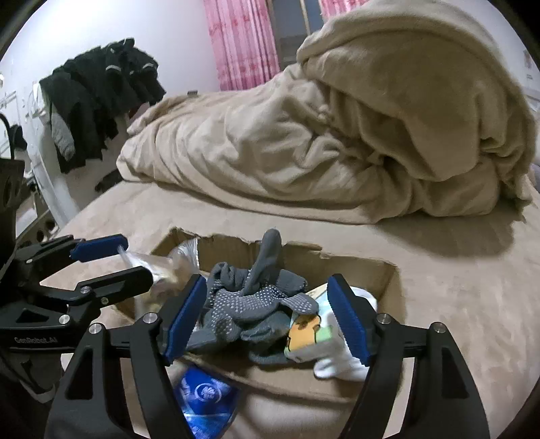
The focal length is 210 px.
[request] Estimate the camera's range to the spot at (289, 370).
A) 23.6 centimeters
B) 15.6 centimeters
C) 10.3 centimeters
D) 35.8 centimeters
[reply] B) 15.6 centimeters
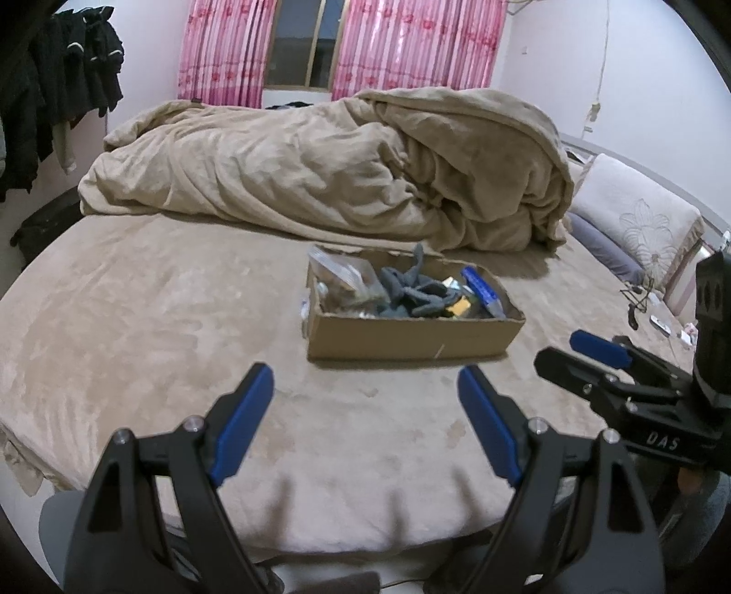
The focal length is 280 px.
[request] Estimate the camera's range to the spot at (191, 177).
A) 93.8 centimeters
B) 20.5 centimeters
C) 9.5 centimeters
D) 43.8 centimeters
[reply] D) 43.8 centimeters
